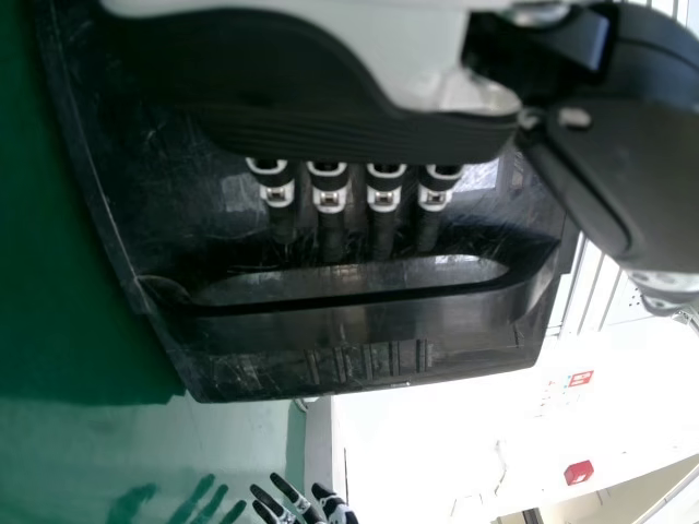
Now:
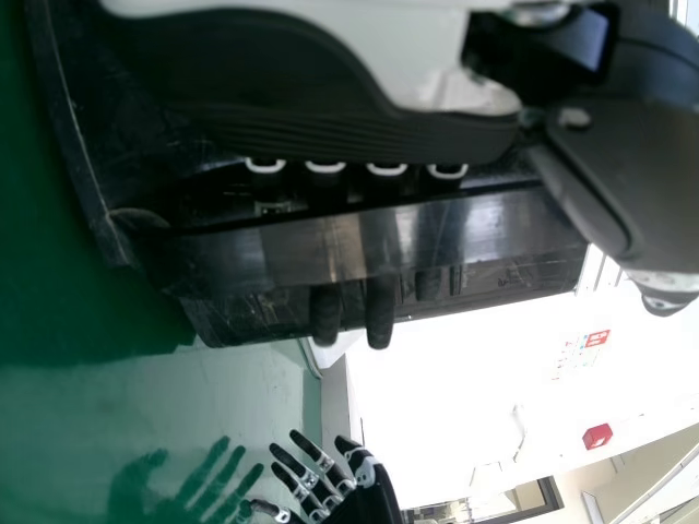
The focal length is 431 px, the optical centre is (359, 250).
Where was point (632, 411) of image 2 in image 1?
[615, 448]
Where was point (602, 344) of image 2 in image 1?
[585, 384]
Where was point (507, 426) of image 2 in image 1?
[489, 460]
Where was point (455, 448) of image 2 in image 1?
[437, 479]
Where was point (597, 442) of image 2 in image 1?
[578, 478]
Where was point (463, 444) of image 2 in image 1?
[445, 476]
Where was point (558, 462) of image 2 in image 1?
[540, 496]
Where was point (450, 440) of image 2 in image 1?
[432, 472]
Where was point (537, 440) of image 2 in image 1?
[519, 474]
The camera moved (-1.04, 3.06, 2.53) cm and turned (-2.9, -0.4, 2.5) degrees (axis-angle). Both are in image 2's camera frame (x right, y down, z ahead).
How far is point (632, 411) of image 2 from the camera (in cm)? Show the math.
Same point in image 1: (615, 448)
Lens distortion: too large to triangulate
Depth ~ 108.0 cm
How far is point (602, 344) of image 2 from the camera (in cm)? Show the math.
Same point in image 1: (585, 384)
Lens distortion: too large to triangulate
Depth ~ 91.2 cm
